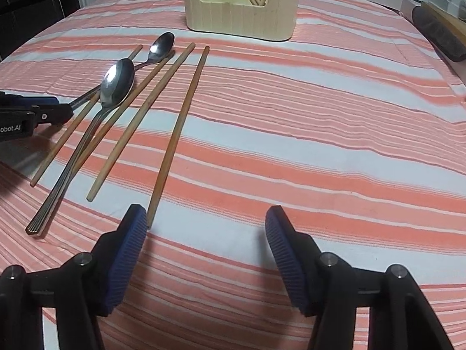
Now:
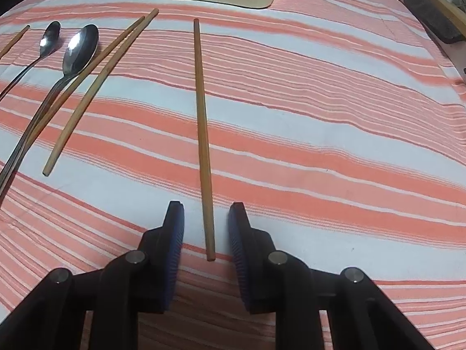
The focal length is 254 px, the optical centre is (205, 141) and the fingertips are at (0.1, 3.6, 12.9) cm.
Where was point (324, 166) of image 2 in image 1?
[349, 189]
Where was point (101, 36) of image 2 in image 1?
[136, 70]
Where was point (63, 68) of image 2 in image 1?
[101, 100]
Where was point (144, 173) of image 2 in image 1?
[191, 199]
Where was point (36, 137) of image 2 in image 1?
[80, 166]
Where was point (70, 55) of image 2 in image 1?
[107, 87]
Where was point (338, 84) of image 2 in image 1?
[357, 113]
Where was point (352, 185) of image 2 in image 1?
[374, 204]
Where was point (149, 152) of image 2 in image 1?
[194, 181]
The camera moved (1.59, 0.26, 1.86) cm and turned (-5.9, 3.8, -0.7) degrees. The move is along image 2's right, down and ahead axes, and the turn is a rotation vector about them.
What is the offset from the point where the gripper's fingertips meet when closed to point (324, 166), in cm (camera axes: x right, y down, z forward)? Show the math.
Match in image 1: (349, 189)
Lens distortion: too large to triangulate
Depth ≈ 14.5 cm
Right of the camera ≈ 7.4 cm
Down from the camera ≈ 1.5 cm
Offset = (right, down, depth) - fingertips = (7.4, 1.5, 14.5) - (0.1, 3.6, 12.9) = (7.3, -2.1, 1.6) cm
Would the fingertips close on that exact spot? no
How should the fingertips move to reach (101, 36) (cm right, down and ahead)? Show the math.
Match in image 1: (136, 70)
Lens distortion: too large to triangulate
Depth ≈ 24.9 cm
Right of the camera ≈ -11.6 cm
Down from the camera ≈ -11.7 cm
Offset = (right, down, depth) - fingertips = (-11.6, -11.7, 24.9) - (0.1, 3.6, 12.9) = (-11.7, -15.3, 12.0) cm
Would the fingertips close on that exact spot? no
